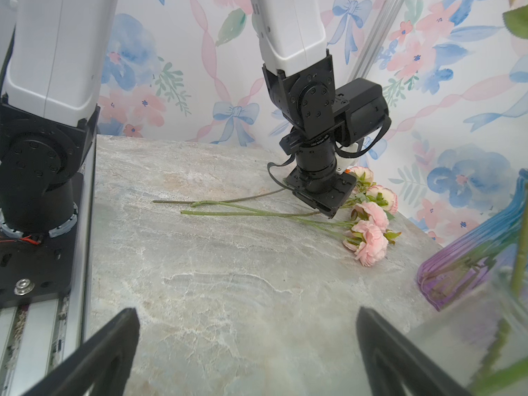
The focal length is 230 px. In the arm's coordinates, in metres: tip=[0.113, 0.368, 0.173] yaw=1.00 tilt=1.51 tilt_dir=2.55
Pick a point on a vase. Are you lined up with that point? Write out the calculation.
Vase: pixel (460, 267)
Spot straight below the gripper: below the image
Error right in the image: about 0.380 m
Error up in the image: about 0.195 m
Image right, in the arm's axes = (cos(yaw), sin(yaw)) = (cos(1.00), sin(1.00)) = (0.540, 0.841)
Image up, in the arm's axes = (-sin(yaw), cos(yaw)) = (-0.841, 0.540)
Move = error right * image right + error up * image up = 0.380 * (0.540, 0.841) + 0.195 * (-0.841, 0.540) = (0.041, 0.425) m
Goal = tip + move = (0.113, 0.368) + (0.041, 0.425) = (0.154, 0.793) m
Length of the move = sqrt(0.041^2 + 0.425^2) = 0.427 m
Lined up (within 0.02 m)? 0.427 >= 0.02, so no
